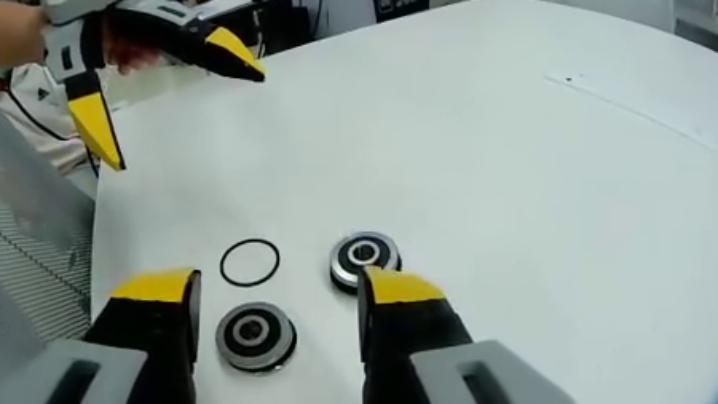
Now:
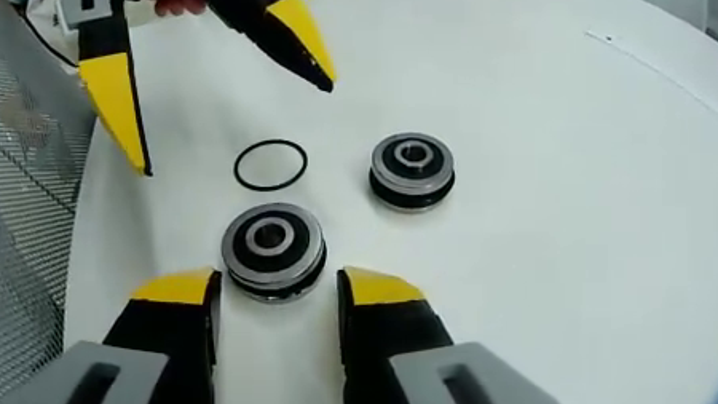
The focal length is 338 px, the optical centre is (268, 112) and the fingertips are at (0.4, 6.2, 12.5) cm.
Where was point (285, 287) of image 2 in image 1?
[266, 365]
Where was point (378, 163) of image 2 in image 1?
[335, 264]
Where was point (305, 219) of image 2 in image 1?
[278, 315]
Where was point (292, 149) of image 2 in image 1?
[267, 247]
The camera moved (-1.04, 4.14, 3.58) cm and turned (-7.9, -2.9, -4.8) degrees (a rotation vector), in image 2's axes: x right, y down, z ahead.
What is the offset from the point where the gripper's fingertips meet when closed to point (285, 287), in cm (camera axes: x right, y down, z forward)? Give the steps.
In image 1: (266, 365)
Lens distortion: too large to triangulate
Depth ≈ 11.4 cm
Right of the camera ≈ 0.6 cm
Down from the camera ≈ 6.5 cm
From the fingertips = (right, down, depth) - fingertips = (0.6, 6.5, 11.4) - (0.4, 6.2, 12.5) = (0.2, 0.3, -1.1) cm
Would closing now pinch that exact spot? yes
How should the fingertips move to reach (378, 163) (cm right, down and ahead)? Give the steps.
In image 1: (335, 264)
Lens distortion: too large to triangulate
Depth ≈ 15.3 cm
Right of the camera ≈ 5.2 cm
Down from the camera ≈ 2.4 cm
From the fingertips = (right, down, depth) - fingertips = (5.2, 2.4, 15.3) - (0.4, 6.2, 12.5) = (4.8, -3.8, 2.8) cm
Would closing now pinch that exact spot? no
